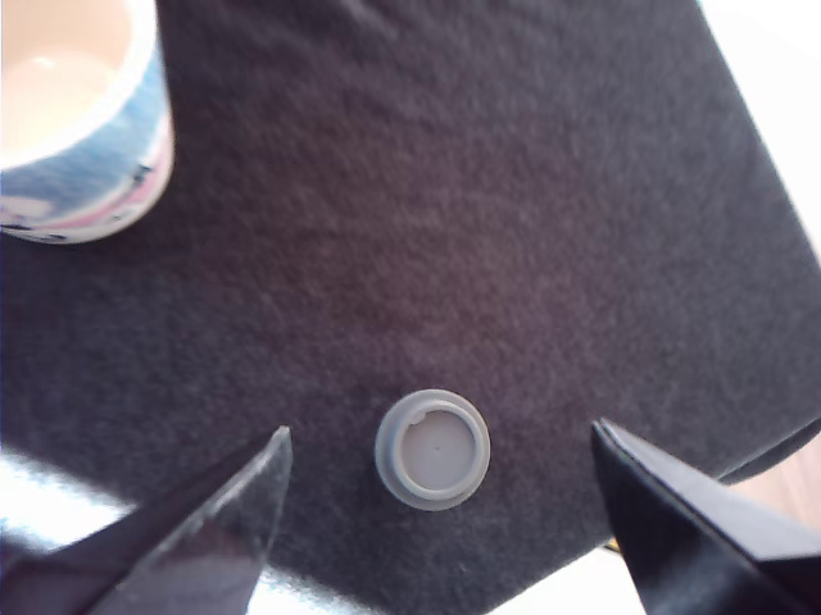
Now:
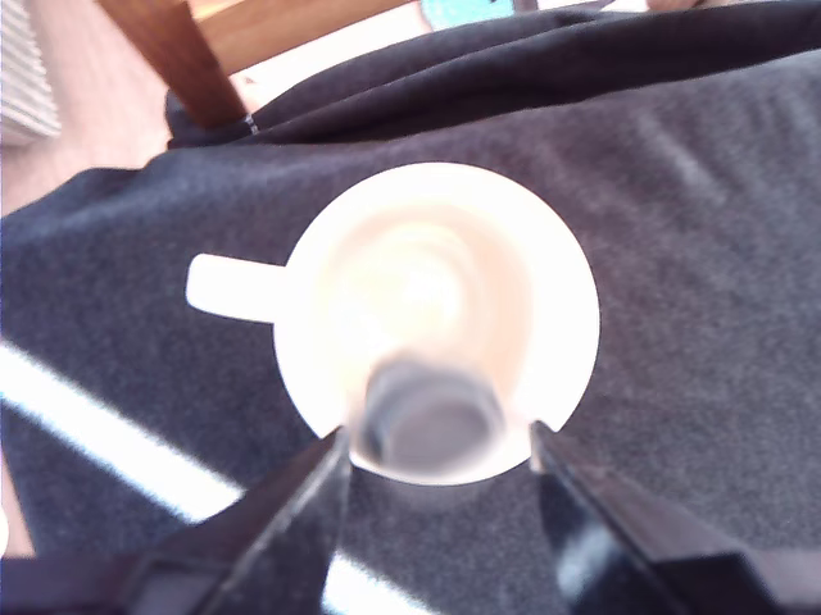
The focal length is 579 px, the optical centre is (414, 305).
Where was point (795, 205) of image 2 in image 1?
[467, 39]
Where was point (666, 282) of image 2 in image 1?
[353, 112]
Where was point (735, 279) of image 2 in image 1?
[423, 108]
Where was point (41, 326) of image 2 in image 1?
out of view
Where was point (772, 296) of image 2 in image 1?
[464, 122]
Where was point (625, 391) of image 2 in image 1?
[329, 225]
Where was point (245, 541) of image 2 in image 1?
on the gripper
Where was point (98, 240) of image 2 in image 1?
out of view
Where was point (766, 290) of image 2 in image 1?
[456, 117]
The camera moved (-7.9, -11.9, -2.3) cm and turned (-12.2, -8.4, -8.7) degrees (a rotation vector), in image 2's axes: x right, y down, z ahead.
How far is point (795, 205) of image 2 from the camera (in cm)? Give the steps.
In image 1: (467, 39)
Lens distortion: small
Corrected for the turn = (467, 39) rotated by (12.2, 8.4, 8.7) degrees = (625, -121)
Parallax in y = -121 - 205 = -326 px
Pixels from centre = -121 - 305 = -426 px
Depth = (focal length × move down - pixels from centre × move ahead) / parallax = (579 × (-11.9) - (-426) × (-2.3)) / (-326) = (-6890.1 - 979.8) / (-326) = -7869.9 / (-326) = 24.1 cm
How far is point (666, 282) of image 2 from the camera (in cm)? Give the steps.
In image 1: (353, 112)
Lens distortion: small
Corrected for the turn = (353, 112) rotated by (12.2, 8.4, 8.7) degrees = (479, -39)
Parallax in y = -39 - 282 = -321 px
Pixels from centre = -39 - 305 = -344 px
Depth = (focal length × move down - pixels from centre × move ahead) / parallax = (579 × (-11.9) - (-344) × (-2.3)) / (-321) = (-6890.1 - 791.2) / (-321) = -7681.3 / (-321) = 23.9 cm
